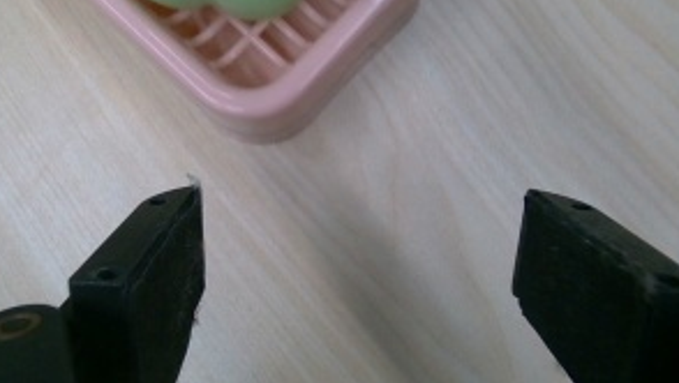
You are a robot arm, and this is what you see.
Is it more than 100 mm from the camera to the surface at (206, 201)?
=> Yes
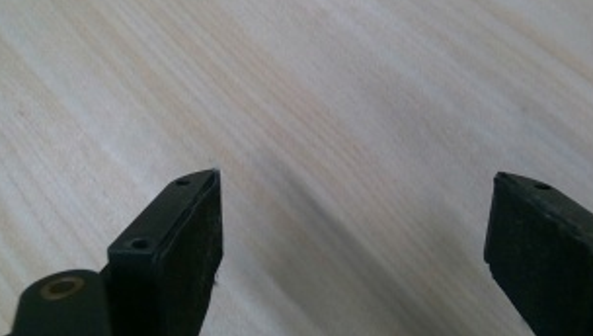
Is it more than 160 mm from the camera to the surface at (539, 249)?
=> No
